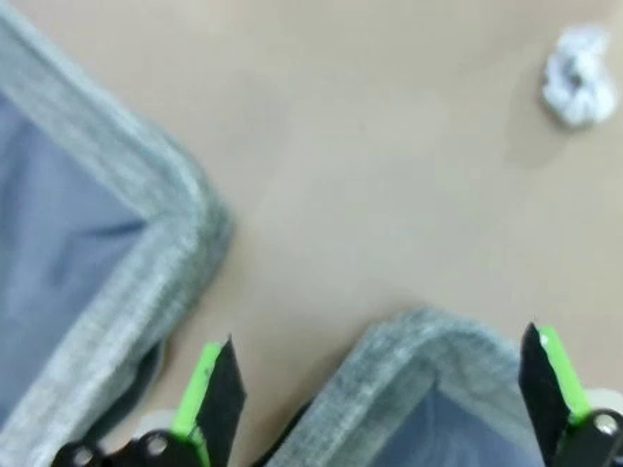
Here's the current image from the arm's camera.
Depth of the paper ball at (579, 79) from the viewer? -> 25.4 centimetres
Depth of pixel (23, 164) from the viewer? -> 25.7 centimetres
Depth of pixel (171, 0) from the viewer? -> 27.6 centimetres
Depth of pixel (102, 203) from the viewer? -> 25.6 centimetres
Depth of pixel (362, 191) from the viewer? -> 27.1 centimetres
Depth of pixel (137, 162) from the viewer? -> 24.8 centimetres
